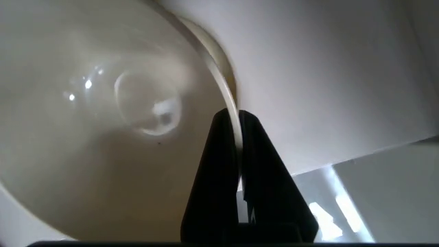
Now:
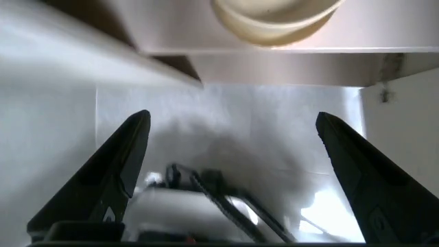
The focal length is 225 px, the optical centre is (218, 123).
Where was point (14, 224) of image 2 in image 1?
out of view
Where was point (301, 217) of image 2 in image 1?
out of view
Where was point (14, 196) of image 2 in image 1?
out of view
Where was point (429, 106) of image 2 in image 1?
[406, 165]
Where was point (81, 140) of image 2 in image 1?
out of view
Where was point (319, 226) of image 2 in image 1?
out of view
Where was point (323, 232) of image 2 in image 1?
out of view
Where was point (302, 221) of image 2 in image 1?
out of view
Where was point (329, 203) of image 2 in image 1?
out of view
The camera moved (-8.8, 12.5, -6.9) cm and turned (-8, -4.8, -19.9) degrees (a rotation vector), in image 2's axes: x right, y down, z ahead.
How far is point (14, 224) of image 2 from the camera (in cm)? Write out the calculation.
Match in image 1: out of view, so can't triangulate
Depth by eye ≈ 55.5 cm
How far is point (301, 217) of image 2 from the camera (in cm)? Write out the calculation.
Match in image 1: out of view, so can't triangulate
Depth by eye ≈ 72.2 cm
